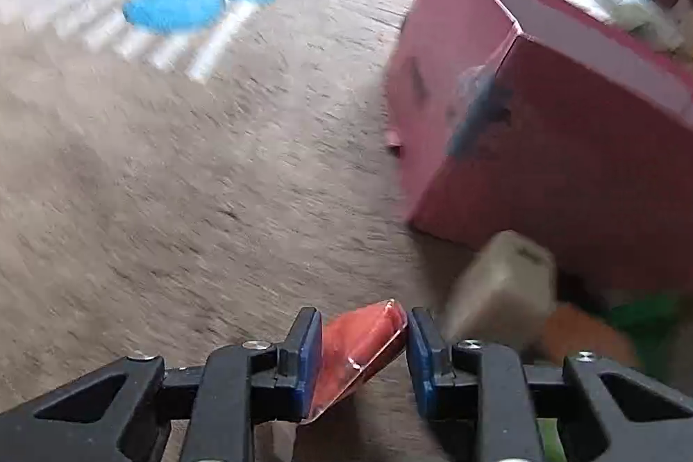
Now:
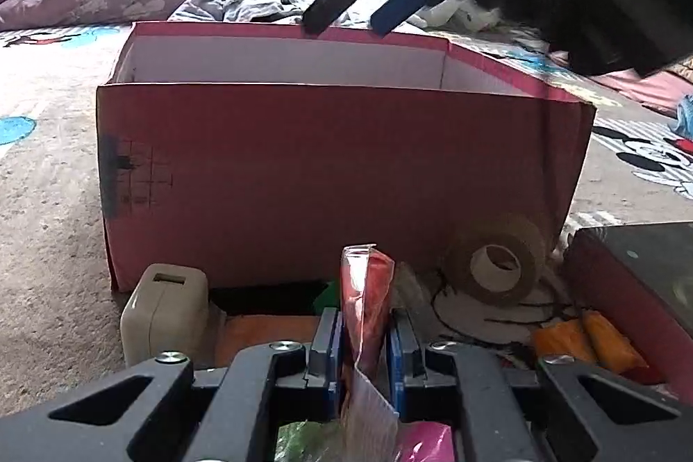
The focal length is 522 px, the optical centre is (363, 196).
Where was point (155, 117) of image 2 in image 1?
[557, 90]
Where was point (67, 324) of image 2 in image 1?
[365, 249]
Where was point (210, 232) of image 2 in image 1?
[535, 208]
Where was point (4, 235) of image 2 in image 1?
[271, 112]
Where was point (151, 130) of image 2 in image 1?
[546, 99]
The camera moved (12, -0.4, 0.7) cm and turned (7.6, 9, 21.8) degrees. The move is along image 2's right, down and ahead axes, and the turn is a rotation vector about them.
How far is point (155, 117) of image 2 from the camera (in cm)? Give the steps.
Same point in image 1: (557, 90)
Lens distortion: too large to triangulate
Depth by eye: about 20.9 cm
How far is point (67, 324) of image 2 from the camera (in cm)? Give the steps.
Same point in image 1: (365, 249)
Lens distortion: too large to triangulate
Depth by eye: about 21.1 cm
